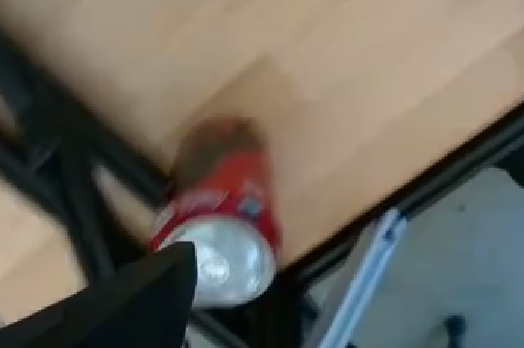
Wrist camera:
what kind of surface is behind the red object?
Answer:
a light wooden surface
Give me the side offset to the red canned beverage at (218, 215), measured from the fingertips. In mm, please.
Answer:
left 54
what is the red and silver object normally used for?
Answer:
it's normally used for holding a drink.
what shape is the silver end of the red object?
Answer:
it's round, like a circle.
